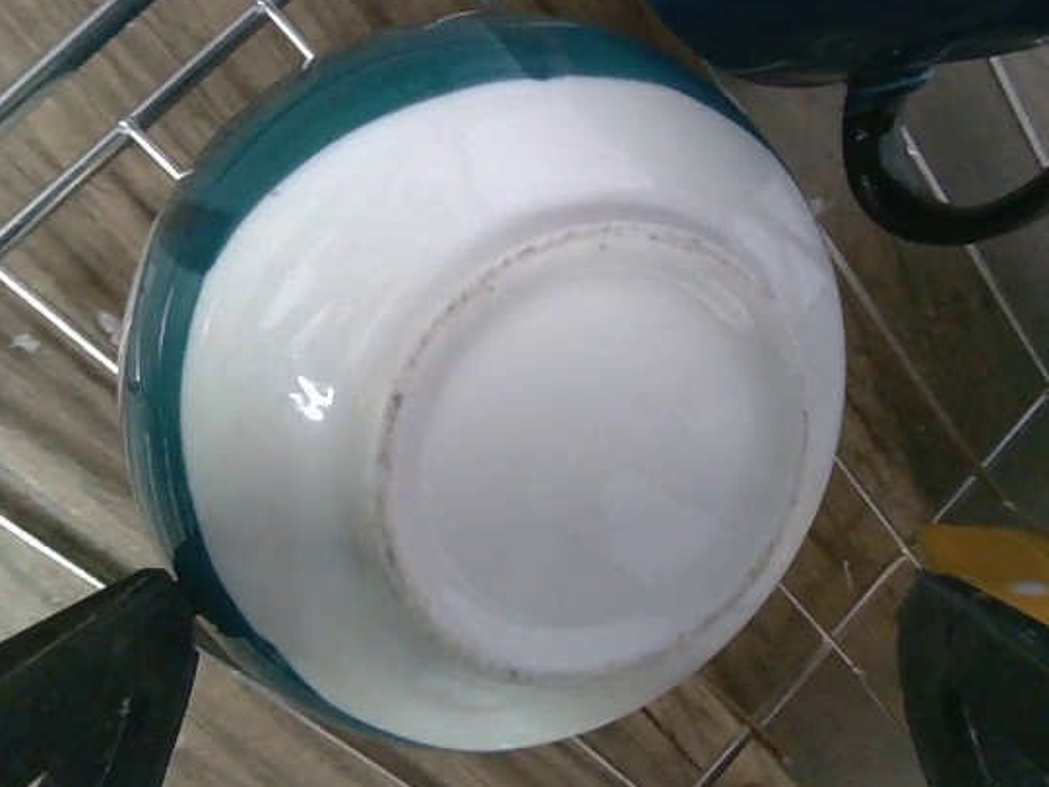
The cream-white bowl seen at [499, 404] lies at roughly 8.1 centimetres from the camera.
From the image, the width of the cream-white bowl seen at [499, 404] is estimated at 9.2 centimetres.
